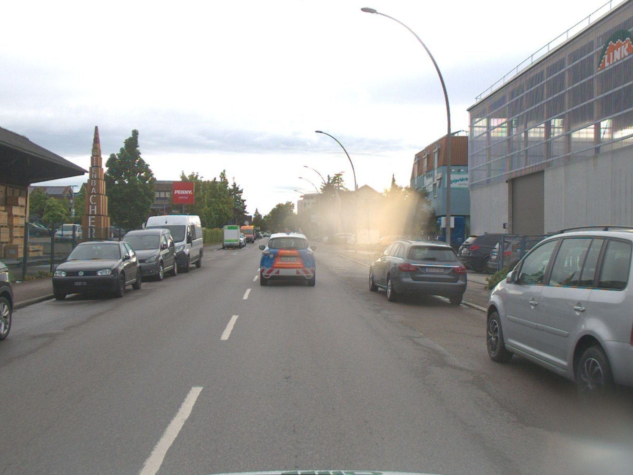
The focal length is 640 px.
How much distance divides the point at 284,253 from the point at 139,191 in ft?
102

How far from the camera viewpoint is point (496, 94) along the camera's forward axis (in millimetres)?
49717

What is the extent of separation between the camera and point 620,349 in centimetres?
529

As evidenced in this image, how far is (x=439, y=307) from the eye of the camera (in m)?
14.4

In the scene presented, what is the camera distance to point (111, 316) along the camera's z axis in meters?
12.5

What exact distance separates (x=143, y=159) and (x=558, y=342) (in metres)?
44.9

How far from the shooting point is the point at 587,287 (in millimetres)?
6062

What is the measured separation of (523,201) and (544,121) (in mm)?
6299

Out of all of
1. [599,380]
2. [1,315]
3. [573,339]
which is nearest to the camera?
[599,380]

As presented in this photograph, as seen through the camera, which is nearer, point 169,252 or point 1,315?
point 1,315

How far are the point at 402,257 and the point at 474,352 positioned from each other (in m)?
6.45

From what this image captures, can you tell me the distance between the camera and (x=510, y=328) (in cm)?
790

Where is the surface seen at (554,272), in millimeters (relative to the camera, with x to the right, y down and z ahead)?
(2506, 348, 6804)

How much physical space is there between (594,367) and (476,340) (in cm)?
411

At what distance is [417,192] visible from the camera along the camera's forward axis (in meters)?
67.1

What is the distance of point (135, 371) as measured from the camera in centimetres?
719

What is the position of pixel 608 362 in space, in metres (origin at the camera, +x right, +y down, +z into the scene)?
(2.50, 1.02, 5.54)

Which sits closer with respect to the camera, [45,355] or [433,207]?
[45,355]

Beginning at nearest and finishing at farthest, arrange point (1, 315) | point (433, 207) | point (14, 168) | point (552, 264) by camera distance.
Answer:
1. point (552, 264)
2. point (1, 315)
3. point (14, 168)
4. point (433, 207)

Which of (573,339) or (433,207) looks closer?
(573,339)

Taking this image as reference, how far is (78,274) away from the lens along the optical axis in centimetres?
1581

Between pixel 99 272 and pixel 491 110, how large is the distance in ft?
138

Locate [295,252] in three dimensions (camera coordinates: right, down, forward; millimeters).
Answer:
(-609, 413, 18723)
